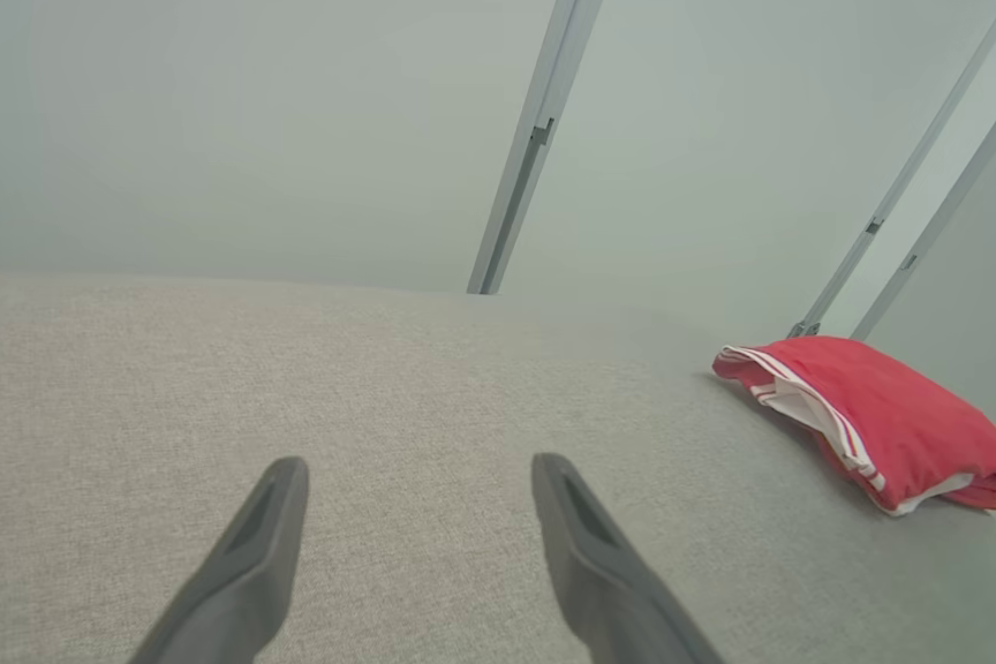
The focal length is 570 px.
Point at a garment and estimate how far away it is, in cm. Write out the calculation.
Position in the image: (880, 423)
Opposite edges: (783, 340), (993, 510)
Size in pixels = sqrt((993 - 783)^2 + (510 - 340)^2) = 270 px
Physical size: about 20.0 cm
Distance = focal length * physical size / size in pixels = 570 * 20.0 / 270 = 42.2 cm
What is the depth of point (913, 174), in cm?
111.6
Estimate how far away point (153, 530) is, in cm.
20.2
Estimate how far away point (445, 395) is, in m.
0.327
